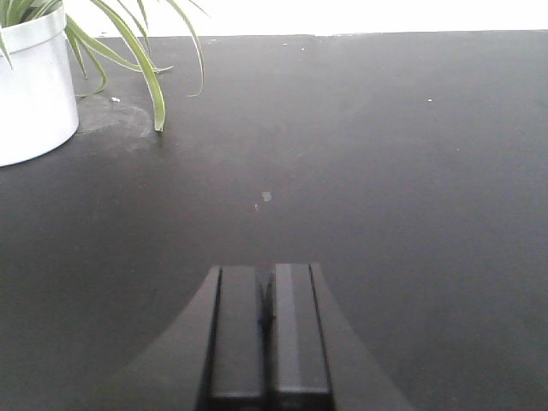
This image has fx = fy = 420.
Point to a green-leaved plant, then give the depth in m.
[151, 79], 0.48 meters

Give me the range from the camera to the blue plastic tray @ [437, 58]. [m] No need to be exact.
The camera can't see the blue plastic tray from here.

